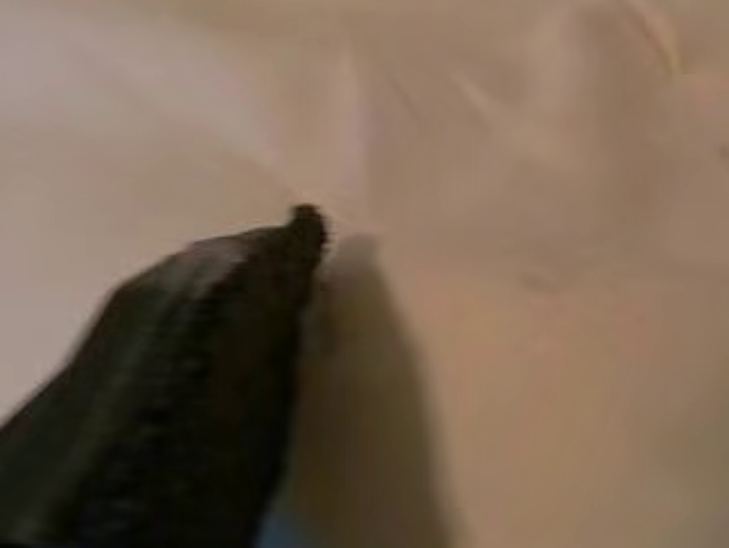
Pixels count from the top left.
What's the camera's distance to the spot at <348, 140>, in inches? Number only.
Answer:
5.4
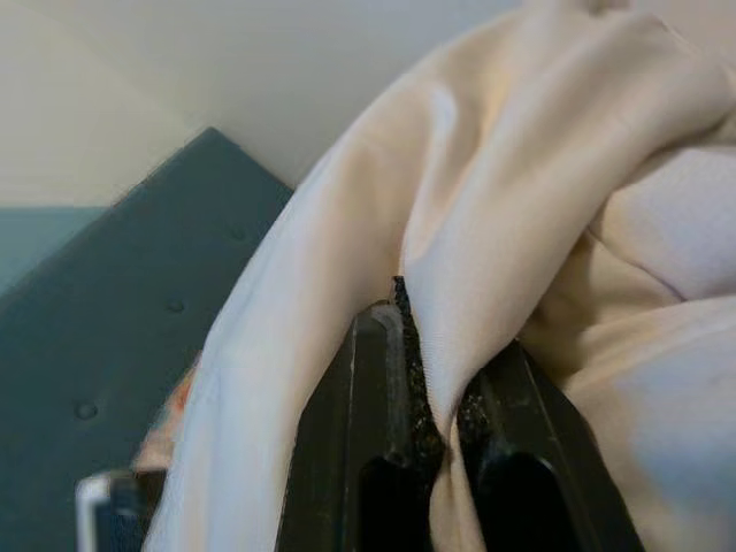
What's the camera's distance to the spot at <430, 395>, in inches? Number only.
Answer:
2.7
